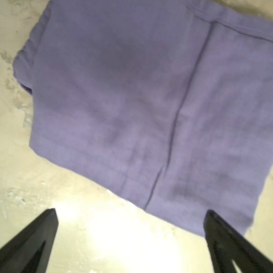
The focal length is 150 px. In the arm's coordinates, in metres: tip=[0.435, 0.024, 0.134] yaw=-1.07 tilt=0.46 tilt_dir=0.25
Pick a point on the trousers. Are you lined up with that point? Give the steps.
Trousers: pixel (156, 106)
Spot straight below the gripper: (123, 176)
Error right in the image ≈ 0.042 m
Error up in the image ≈ 0.079 m
Image right, in the arm's axes = (cos(yaw), sin(yaw)) = (cos(-1.07), sin(-1.07)) = (0.480, -0.877)
Image up, in the arm's axes = (-sin(yaw), cos(yaw)) = (0.877, 0.480)
Move = error right · image right + error up · image up = 0.042 · (0.480, -0.877) + 0.079 · (0.877, 0.480) = (0.089, 0.001) m
New position = tip + move = (0.435, 0.024) + (0.089, 0.001) = (0.524, 0.025) m
Length of the move = √(0.089² + 0.001²) = 0.089 m
Lined up (within 0.02 m)? 0.089 ≥ 0.02, so no
